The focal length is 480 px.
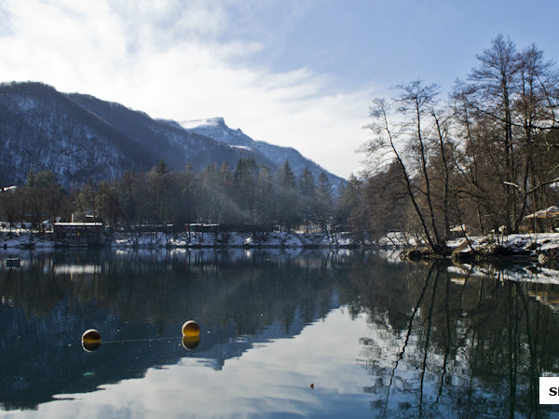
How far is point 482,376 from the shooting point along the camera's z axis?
7.18 metres

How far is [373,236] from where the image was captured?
72582mm

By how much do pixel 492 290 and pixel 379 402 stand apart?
1216 centimetres

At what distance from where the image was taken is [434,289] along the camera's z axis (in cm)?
1801

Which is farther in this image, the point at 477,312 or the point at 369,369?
the point at 477,312

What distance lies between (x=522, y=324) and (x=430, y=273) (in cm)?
1462

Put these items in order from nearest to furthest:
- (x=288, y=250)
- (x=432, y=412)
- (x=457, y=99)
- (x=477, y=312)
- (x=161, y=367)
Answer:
(x=432, y=412)
(x=161, y=367)
(x=477, y=312)
(x=457, y=99)
(x=288, y=250)

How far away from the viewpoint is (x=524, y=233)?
38.1 metres

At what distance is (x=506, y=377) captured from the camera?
707 centimetres

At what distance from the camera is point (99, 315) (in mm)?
14435

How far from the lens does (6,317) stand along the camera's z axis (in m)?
14.0

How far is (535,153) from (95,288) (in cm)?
2183

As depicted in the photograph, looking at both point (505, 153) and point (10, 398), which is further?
point (505, 153)

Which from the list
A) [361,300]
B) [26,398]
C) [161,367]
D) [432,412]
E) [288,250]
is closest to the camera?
[432,412]

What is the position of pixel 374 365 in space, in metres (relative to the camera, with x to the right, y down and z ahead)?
(1.61, 2.65, 8.13)

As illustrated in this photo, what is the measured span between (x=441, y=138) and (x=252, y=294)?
79.6 feet

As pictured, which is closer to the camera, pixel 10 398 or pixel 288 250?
pixel 10 398

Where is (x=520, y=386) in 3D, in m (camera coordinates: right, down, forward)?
(3.38, 2.49, 6.64)

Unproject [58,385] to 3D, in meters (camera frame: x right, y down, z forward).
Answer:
(-3.51, 2.81, 7.79)

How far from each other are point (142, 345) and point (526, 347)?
7620 millimetres

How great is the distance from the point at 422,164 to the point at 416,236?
32.4ft

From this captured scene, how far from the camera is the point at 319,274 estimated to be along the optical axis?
2821 centimetres

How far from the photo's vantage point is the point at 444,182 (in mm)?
37385
